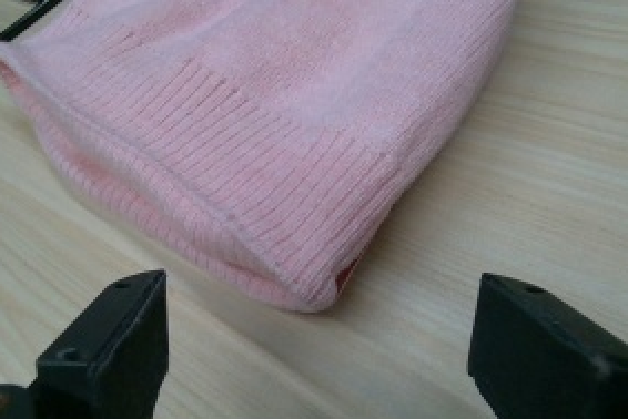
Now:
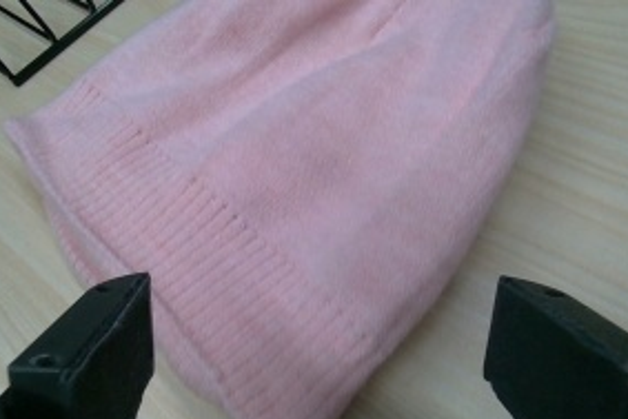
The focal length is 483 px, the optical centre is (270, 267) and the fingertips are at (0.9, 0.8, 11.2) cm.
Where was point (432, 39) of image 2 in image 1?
out of view
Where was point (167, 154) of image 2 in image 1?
[160, 50]
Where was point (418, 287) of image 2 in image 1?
[435, 103]
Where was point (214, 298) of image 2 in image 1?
[219, 158]
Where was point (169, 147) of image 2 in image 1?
[162, 46]
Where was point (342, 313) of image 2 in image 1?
[357, 140]
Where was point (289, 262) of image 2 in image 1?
[294, 121]
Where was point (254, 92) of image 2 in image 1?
out of view
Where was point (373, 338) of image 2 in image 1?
[393, 155]
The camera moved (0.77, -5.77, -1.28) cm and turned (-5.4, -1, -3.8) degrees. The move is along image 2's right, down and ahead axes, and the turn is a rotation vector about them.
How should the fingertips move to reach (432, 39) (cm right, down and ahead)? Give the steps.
Same point in image 1: out of view, so can't triangulate
Estimated depth ≈ 18.2 cm
Right of the camera = (x - centre x) * depth / focal length = (432 - 270) * 18.2 / 483 = 6.1 cm
Down from the camera = (y - centre y) * depth / focal length = (39 - 267) * 18.2 / 483 = -8.6 cm
Offset = (right, down, depth) - fingertips = (6.1, -8.6, 18.2) - (0.9, 0.8, 11.2) = (5.2, -9.4, 7.0) cm
Between the fingers? no
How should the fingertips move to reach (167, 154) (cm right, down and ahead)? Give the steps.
Same point in image 1: (160, 50)
Lens distortion: small
Corrected for the turn = (160, 50) rotated by (5.4, 1, 3.8) degrees = (180, -13)
Shift in y = -13 - 154 = -167 px
Pixels from centre = -13 - 267 = -280 px
Depth = (focal length * move down - pixels from centre * move ahead) / shift = (483 * (-5.77) - (-280) * (-1.28)) / (-167) = (-2786.91 - 358.4) / (-167) = -3145.31 / (-167) = 18.8 cm
Right of the camera = (x - centre x) * depth / focal length = (167 - 270) * 18.8 / 483 = -4.0 cm
Down from the camera = (y - centre y) * depth / focal length = (154 - 267) * 18.8 / 483 = -4.4 cm
Offset = (right, down, depth) - fingertips = (-4.0, -4.4, 18.8) - (0.9, 0.8, 11.2) = (-4.9, -5.2, 7.6) cm
Between the fingers? no
